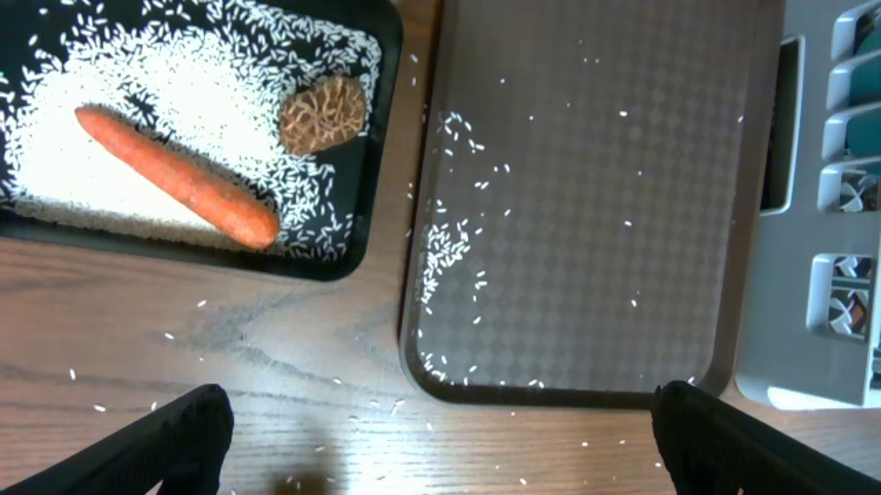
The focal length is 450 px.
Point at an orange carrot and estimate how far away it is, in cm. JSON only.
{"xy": [218, 201], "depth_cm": 27.3}
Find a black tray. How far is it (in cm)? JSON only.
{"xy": [613, 255], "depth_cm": 37.0}
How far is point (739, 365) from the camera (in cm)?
40.2
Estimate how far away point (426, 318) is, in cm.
33.4
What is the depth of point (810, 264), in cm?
35.4
